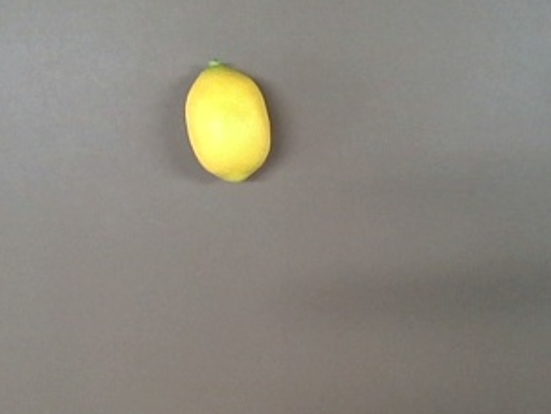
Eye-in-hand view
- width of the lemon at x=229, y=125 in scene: 0.062 m.
